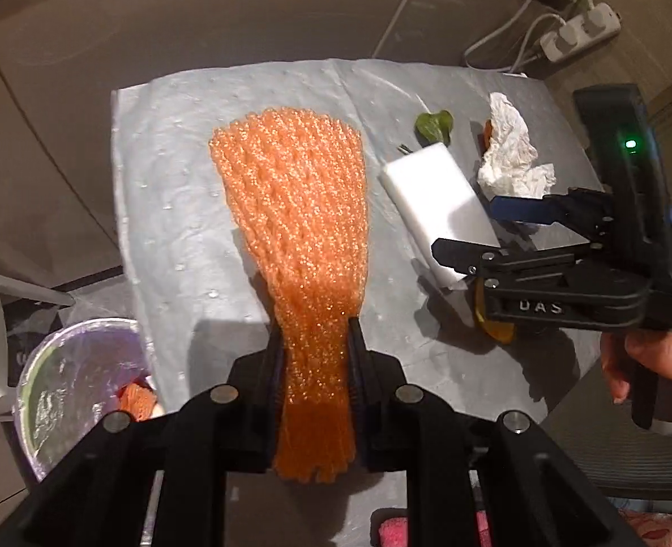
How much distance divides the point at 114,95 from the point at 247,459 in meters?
0.295

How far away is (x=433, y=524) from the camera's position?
46 millimetres

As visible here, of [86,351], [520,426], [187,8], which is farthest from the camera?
[86,351]

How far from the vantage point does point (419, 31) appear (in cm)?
37.6

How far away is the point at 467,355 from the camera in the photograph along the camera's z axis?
0.250 meters

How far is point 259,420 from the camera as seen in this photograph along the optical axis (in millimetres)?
74

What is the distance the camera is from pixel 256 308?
0.701 feet

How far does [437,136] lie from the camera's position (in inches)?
10.89

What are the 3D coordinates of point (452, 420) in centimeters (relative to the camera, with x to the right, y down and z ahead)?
(2.6, 3.3, 6.9)

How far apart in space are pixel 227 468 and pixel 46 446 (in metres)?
0.393

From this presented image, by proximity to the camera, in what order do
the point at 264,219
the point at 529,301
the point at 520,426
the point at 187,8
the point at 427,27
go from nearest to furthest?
the point at 520,426, the point at 264,219, the point at 529,301, the point at 187,8, the point at 427,27

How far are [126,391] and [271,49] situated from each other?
1.677 ft

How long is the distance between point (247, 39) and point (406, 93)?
7.01 inches

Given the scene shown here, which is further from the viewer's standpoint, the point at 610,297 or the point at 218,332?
the point at 218,332

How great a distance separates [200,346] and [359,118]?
0.725 feet

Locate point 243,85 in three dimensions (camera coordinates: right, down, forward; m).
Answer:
(-0.076, -0.156, 0.254)

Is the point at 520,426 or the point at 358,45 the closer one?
the point at 520,426

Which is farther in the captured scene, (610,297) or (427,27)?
(427,27)

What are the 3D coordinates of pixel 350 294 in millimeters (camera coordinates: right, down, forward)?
(5, 7, 121)

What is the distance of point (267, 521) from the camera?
0.183 metres

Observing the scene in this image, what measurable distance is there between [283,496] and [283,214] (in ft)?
0.597

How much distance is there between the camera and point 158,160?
21.8 centimetres

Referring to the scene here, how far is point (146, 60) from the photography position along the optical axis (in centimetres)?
26.3
